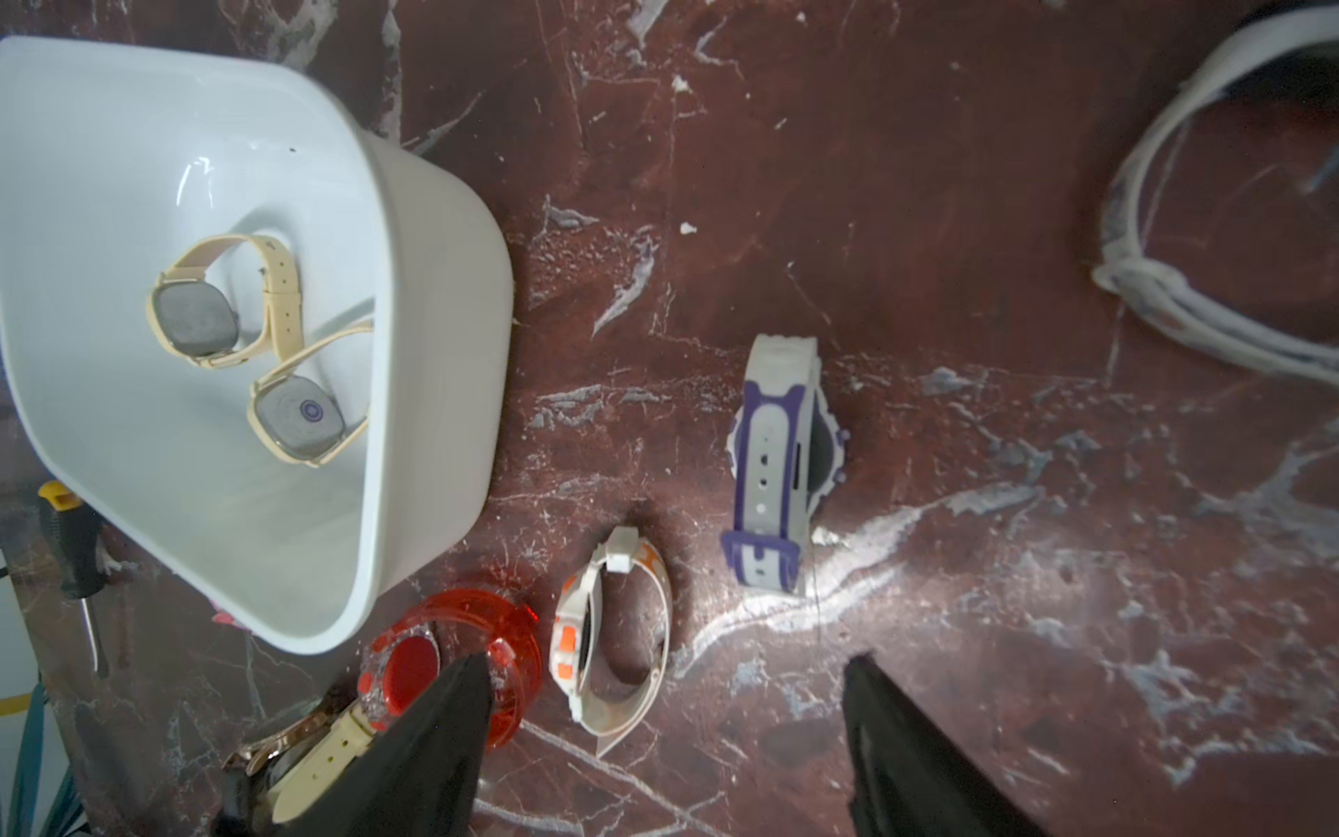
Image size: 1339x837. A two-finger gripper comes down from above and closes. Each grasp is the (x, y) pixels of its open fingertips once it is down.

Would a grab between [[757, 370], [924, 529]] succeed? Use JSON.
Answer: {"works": false, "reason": "finger_hits_object"}

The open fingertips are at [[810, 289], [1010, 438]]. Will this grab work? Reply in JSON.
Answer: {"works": false, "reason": "slips"}

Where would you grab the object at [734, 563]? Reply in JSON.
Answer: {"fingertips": [[713, 442], [854, 458]]}

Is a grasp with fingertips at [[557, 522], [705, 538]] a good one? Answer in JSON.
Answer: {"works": false, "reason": "slips"}

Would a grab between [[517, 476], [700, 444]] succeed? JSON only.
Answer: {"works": false, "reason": "misses"}

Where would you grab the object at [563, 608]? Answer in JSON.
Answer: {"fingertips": [[534, 620], [746, 647]]}

